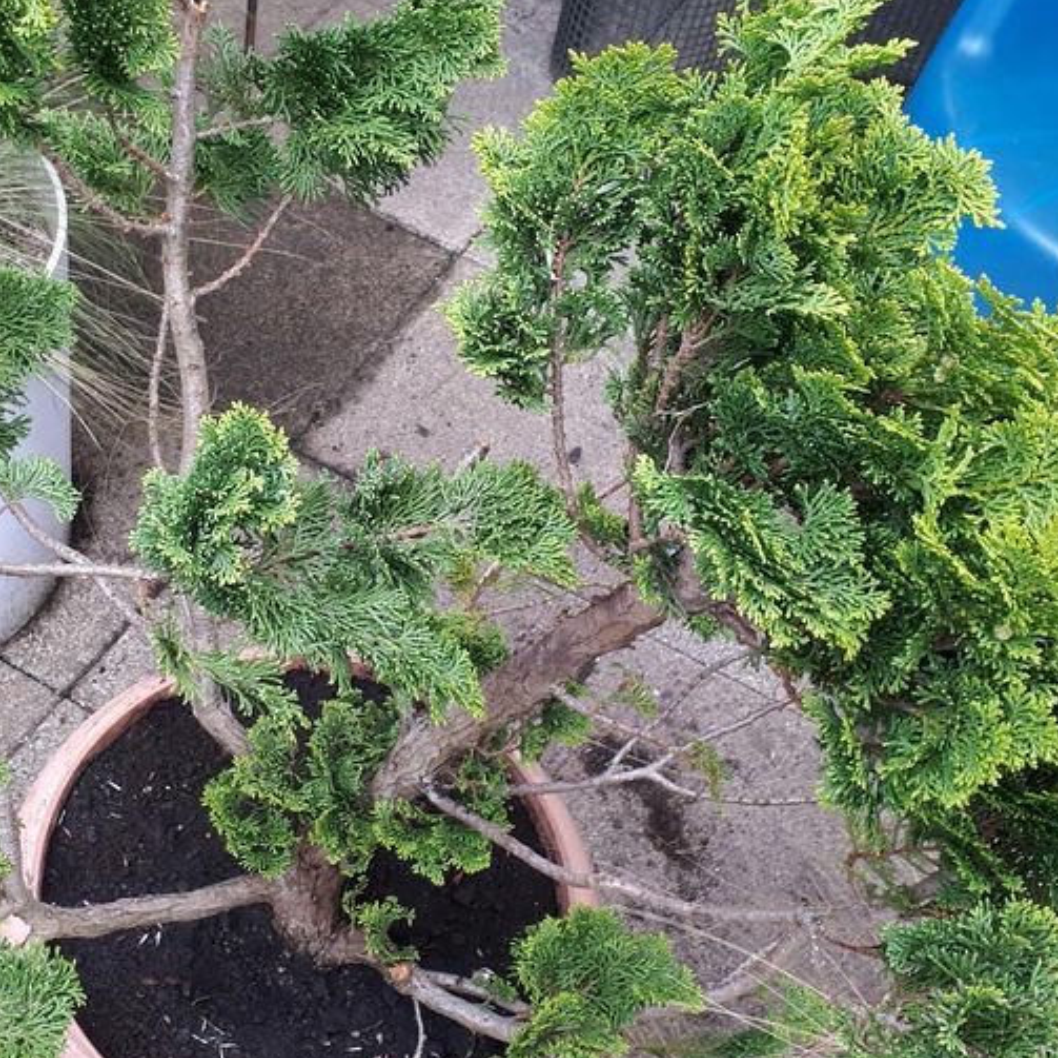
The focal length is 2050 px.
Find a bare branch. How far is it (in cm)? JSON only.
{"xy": [606, 880], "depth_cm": 112.7}
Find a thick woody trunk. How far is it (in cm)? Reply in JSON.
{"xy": [518, 688], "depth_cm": 111.8}
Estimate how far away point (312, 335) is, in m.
1.956
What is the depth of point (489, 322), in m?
0.935
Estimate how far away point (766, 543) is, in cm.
86.0
